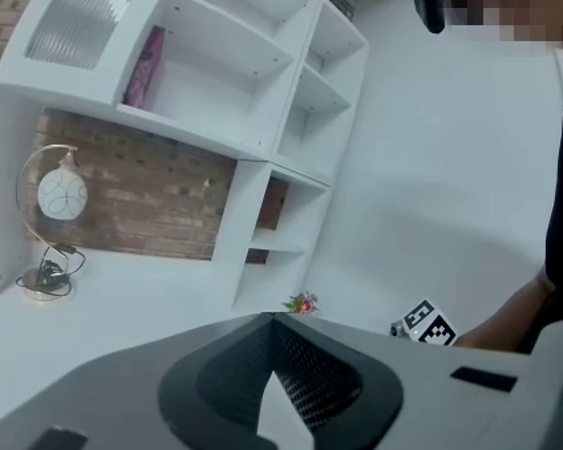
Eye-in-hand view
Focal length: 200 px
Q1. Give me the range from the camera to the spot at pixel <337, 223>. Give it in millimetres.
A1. 931 mm.

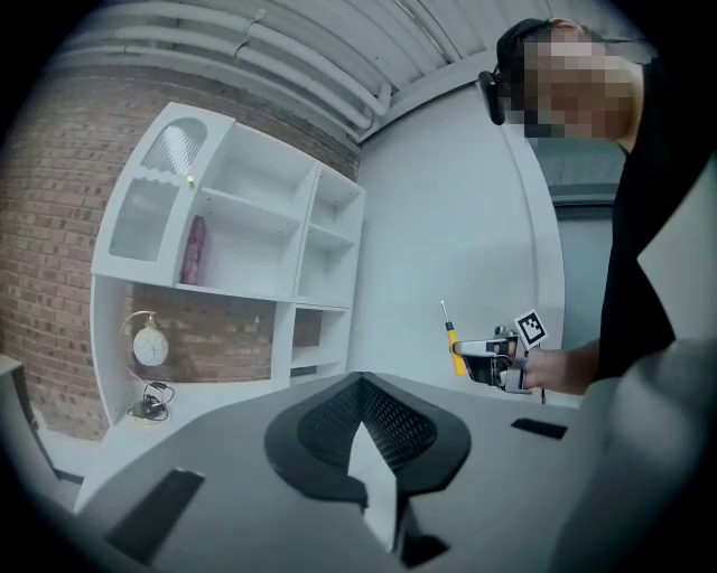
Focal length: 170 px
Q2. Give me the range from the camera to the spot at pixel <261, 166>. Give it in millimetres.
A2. 684 mm.

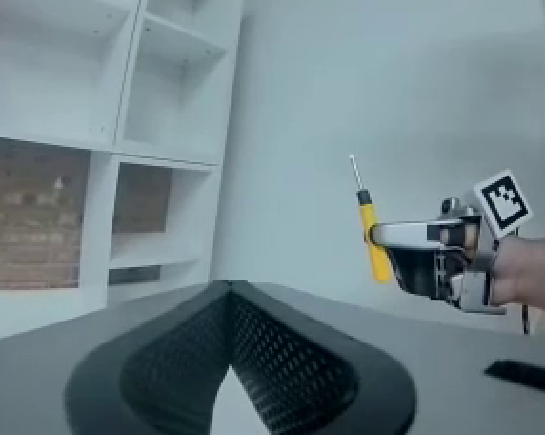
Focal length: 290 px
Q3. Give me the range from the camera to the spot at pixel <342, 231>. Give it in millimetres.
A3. 763 mm.

